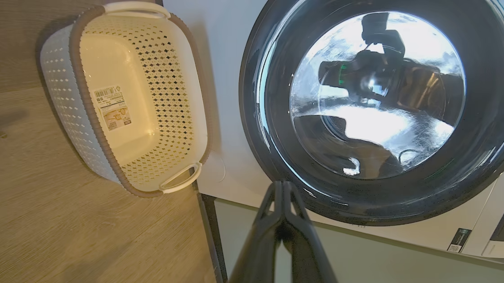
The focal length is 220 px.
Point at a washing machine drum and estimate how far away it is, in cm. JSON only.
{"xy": [391, 90], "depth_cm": 40.3}
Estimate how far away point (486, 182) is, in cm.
35.2
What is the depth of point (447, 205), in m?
0.386
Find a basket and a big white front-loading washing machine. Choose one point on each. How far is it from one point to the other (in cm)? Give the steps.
Basket: pixel (123, 74), depth ≈ 44.5 cm
Big white front-loading washing machine: pixel (395, 115), depth ≈ 41.3 cm
Difference in the image plane ≈ 54.6 cm
Depth difference = 44.5 - 41.3 = 3.2 cm
Distance = √(difference in the image plane² + depth difference²) = √(54.6² + 3.2²) = 54.7 cm
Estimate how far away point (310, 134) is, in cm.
48.2
